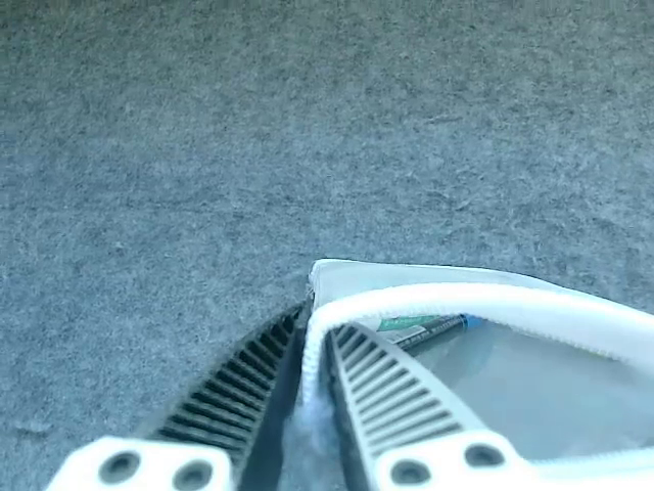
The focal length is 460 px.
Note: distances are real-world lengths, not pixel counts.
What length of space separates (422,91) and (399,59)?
0.104ft

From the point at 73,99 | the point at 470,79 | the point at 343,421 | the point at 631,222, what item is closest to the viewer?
the point at 343,421

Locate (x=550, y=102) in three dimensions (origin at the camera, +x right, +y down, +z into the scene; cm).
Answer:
(15.4, -9.8, 31.9)

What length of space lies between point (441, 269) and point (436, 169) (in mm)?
71

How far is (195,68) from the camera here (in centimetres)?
36.0

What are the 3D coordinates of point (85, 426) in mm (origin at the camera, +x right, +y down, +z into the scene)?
(-157, 117, 301)

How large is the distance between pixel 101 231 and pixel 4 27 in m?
0.219

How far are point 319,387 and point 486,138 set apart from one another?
0.255m

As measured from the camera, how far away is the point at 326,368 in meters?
0.117

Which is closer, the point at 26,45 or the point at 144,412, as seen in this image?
the point at 144,412

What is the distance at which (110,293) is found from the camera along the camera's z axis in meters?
0.324

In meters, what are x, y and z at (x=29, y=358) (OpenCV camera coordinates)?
(-0.206, 0.078, 0.319)

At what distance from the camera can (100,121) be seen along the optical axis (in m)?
0.359

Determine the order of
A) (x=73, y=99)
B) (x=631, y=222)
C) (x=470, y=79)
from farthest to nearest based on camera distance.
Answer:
(x=73, y=99)
(x=470, y=79)
(x=631, y=222)

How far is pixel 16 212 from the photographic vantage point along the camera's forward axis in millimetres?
348

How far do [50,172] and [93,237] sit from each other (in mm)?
67

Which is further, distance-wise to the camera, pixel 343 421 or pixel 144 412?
pixel 144 412

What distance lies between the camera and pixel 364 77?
341 mm

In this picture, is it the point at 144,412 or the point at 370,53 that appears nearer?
the point at 144,412

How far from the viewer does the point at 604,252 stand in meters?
0.291

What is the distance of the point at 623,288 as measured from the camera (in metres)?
0.285

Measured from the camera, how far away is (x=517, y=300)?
0.328 ft

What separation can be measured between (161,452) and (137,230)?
0.933ft
